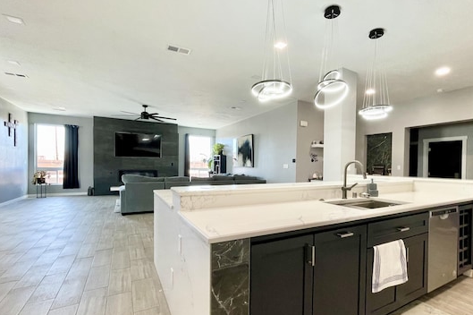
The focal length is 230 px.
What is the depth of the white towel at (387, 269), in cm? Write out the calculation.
Opposite edges: (402, 240), (372, 292)
Physical span ≈ 44.3 cm
Span in pixels = sqrt((402 - 372)^2 + (292 - 240)^2) = 60 px
Distance from the camera = focal length * physical span / span in pixels = 230 * 44.3 / 60 = 169.8 cm
